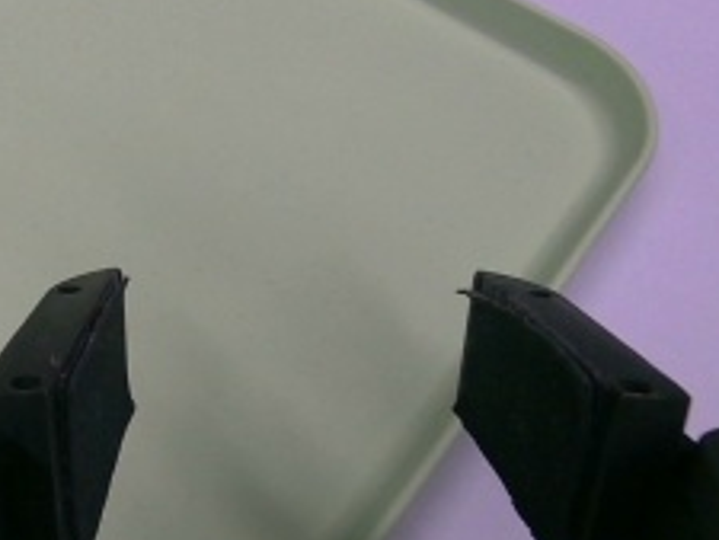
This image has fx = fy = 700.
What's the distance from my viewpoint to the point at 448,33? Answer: Around 0.228 m
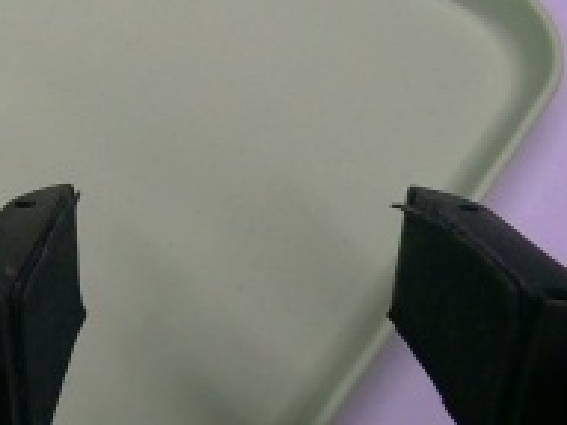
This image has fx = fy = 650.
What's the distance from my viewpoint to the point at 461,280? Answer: Around 0.090 m
